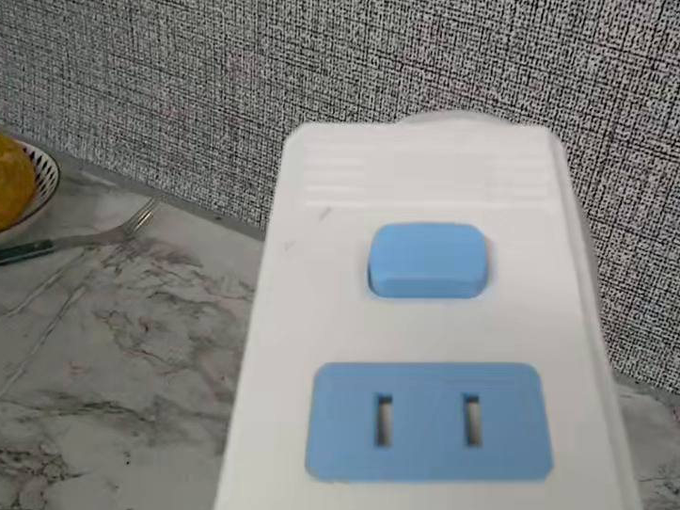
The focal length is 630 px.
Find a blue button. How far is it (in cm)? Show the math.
Pixel: (429, 260)
Opposite edges: (368, 261), (488, 261)
Apparent size = 488 − 368 = 120 px
True size ≈ 1.9 cm
Distance = focal length × true size / apparent size = 630 × 1.9 / 120 = 10.0 cm
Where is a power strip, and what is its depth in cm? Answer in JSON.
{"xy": [429, 472], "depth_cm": 7.9}
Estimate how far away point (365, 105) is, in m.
0.551
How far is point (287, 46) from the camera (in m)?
0.559
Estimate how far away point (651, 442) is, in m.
0.515
